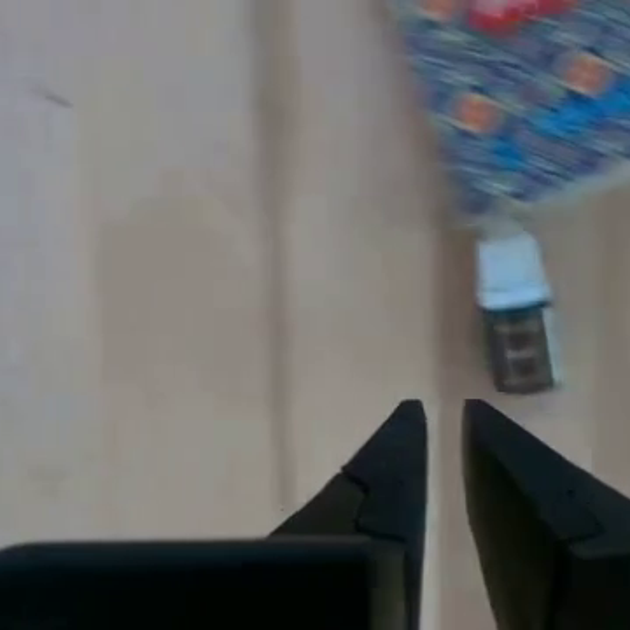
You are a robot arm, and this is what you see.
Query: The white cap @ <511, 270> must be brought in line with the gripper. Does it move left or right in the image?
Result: Left.
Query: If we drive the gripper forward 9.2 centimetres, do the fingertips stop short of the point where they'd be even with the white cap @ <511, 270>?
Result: Nope.
